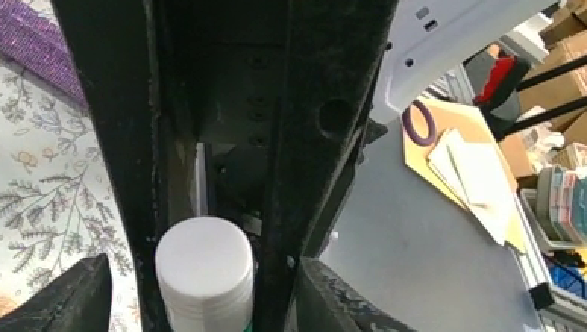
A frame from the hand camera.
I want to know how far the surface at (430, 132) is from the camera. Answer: Roughly 89.0 cm
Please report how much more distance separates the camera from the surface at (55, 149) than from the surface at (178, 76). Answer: Roughly 31.1 cm
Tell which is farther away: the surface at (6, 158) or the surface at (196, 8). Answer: The surface at (6, 158)
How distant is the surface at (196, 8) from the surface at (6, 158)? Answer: Roughly 33.6 cm
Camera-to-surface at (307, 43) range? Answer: Roughly 12.3 cm
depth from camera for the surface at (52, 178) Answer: Roughly 43.7 cm
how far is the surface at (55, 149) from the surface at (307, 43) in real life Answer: Roughly 37.2 cm
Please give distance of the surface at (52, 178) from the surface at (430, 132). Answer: Roughly 57.1 cm
